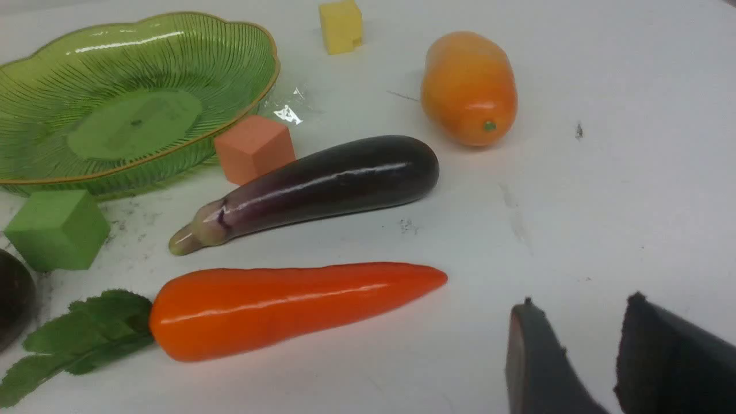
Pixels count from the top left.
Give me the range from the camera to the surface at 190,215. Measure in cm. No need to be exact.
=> 34 cm
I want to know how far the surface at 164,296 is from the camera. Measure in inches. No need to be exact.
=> 10 in
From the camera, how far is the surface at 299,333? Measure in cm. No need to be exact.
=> 26 cm
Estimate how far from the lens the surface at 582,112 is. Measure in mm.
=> 395 mm
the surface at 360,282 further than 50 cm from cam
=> nope
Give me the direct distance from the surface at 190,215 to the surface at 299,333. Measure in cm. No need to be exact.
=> 13 cm
